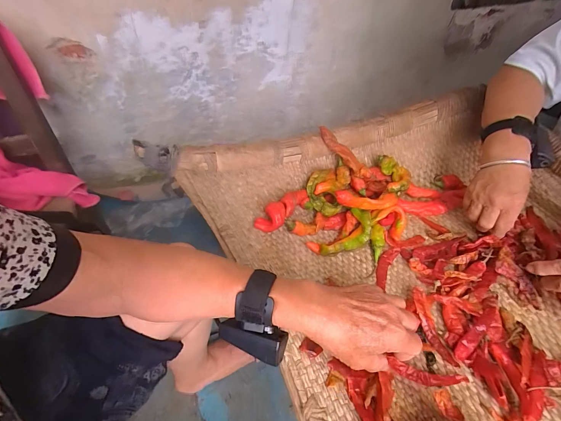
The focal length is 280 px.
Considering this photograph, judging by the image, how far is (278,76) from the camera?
0.81m

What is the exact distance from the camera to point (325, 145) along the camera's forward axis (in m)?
0.49

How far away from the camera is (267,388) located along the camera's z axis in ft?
2.12

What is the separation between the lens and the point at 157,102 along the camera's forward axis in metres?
0.75

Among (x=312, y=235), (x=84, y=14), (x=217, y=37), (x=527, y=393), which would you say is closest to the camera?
(x=527, y=393)

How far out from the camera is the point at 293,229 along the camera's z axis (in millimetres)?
432

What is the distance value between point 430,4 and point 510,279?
2.740 feet

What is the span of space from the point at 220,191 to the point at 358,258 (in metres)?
0.24

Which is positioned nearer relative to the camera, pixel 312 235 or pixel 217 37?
pixel 312 235

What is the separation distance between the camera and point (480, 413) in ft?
1.02

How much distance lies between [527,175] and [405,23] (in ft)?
2.20

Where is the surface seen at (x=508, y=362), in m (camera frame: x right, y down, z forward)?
(0.265, 0.177, 0.330)

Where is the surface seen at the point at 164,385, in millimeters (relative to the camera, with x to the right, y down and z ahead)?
(-259, 390, 632)

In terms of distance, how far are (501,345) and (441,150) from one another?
0.36 metres

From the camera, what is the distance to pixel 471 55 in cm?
112.5

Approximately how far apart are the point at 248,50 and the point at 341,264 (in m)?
0.62

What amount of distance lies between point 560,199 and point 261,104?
28.62 inches

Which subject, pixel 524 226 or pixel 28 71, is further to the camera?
pixel 28 71

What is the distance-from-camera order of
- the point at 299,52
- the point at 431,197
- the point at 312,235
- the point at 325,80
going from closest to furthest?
1. the point at 312,235
2. the point at 431,197
3. the point at 299,52
4. the point at 325,80

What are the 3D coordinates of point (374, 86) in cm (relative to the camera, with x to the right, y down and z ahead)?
(33.3, -43.9, 100.9)

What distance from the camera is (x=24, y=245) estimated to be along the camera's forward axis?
195mm

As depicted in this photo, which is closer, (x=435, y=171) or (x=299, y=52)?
(x=435, y=171)

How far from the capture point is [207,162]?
44.3 centimetres
